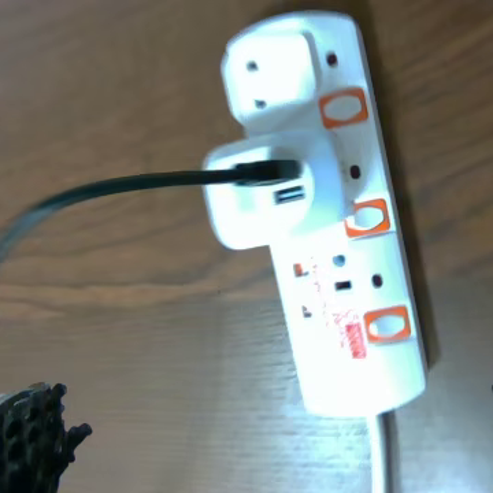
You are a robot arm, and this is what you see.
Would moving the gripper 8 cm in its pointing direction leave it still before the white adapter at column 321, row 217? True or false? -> True
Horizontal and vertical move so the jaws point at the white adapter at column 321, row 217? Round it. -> Right: 2 cm; up: 0 cm
